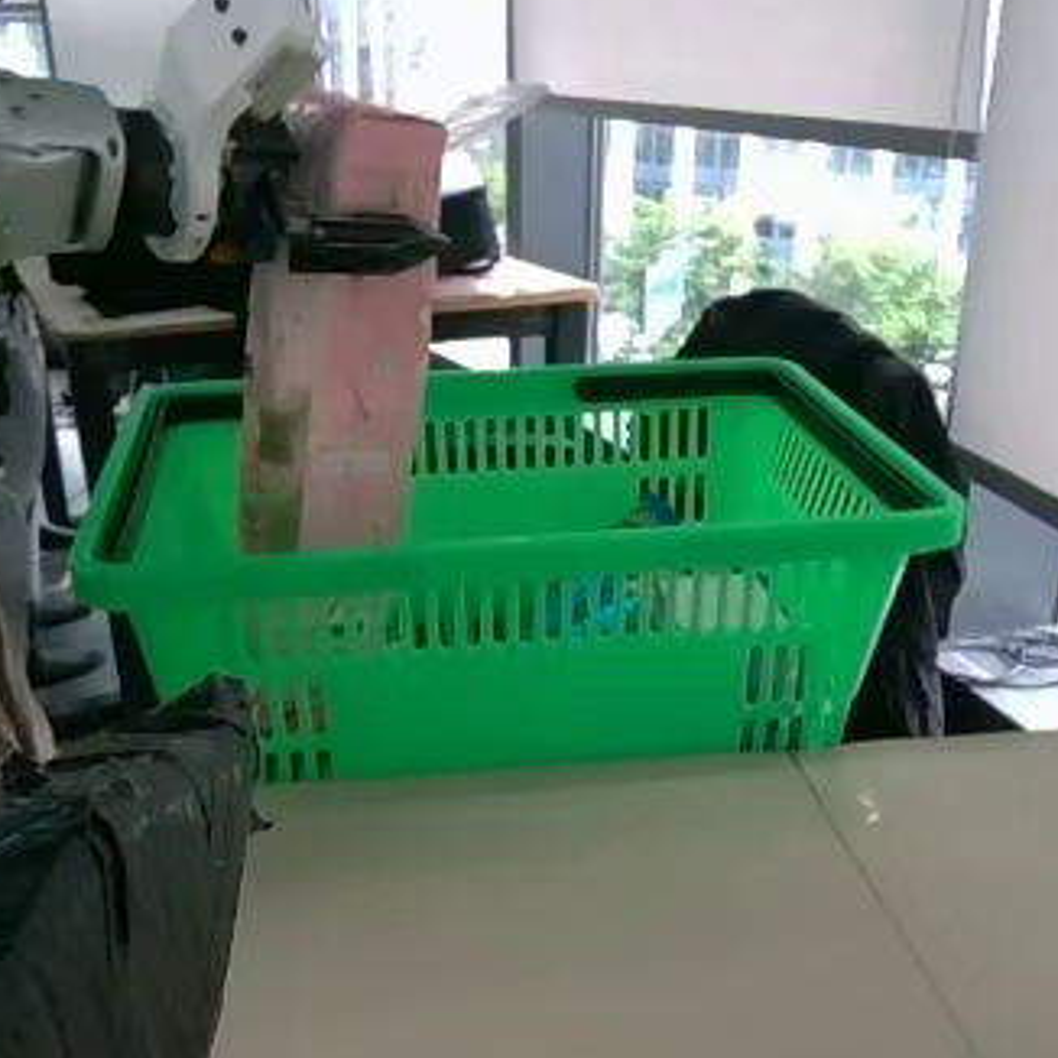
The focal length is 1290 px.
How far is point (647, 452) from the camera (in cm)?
81.0
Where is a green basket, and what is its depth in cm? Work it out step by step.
Pixel: (530, 631)
Edges: (80, 591), (935, 550)
Size in pixels = √((935 − 80)² + (591 − 550)²) = 856 px
Physical size ≈ 38.0 cm
Distance from the camera = focal length × physical size ÷ size in pixels = 1290 × 38.0 ÷ 856 = 57.3 cm
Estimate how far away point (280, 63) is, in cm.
43.9
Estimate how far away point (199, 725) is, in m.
0.09
